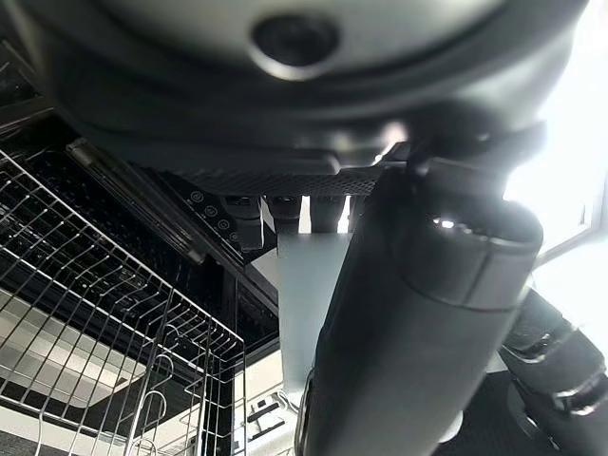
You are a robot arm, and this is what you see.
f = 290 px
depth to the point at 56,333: 457 mm.
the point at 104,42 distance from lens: 45 mm.
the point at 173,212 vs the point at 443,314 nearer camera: The point at 443,314.
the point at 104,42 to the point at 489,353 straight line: 98 mm.
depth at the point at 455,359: 68 mm.
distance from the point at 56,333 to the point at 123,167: 301 mm.
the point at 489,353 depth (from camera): 70 mm.
